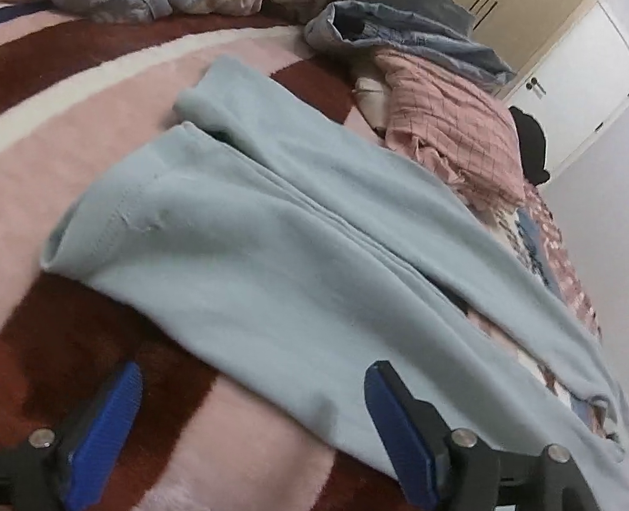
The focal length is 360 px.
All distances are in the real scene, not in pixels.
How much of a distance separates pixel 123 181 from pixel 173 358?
0.212 ft

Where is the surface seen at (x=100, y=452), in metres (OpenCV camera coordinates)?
(-0.049, 0.048, 0.066)

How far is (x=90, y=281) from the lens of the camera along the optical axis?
107 mm

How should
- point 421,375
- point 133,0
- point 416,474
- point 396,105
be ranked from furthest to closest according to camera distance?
point 396,105
point 133,0
point 421,375
point 416,474

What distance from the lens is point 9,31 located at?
0.145 meters

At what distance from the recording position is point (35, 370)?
86 mm

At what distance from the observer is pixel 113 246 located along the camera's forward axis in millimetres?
109

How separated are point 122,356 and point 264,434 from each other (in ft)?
0.188

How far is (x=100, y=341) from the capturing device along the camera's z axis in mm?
102

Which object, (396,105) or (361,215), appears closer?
(361,215)

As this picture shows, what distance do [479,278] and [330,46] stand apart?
321 millimetres

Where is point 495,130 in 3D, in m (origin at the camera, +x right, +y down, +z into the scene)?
(0.216, -0.144, 0.368)

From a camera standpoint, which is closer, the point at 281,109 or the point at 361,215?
the point at 361,215

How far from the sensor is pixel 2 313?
8.5 cm

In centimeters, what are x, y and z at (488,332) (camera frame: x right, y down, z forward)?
(12.8, 5.3, 23.6)

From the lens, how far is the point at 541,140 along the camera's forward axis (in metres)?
0.967

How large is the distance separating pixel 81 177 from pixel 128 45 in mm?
145

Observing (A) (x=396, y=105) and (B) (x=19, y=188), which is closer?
(B) (x=19, y=188)

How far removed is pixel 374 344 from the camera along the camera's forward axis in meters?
0.158

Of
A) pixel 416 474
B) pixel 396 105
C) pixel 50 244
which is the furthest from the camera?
pixel 396 105

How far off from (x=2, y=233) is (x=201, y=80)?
16.0 centimetres

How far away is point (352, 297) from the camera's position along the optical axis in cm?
15.6

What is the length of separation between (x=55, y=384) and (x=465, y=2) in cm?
226.1
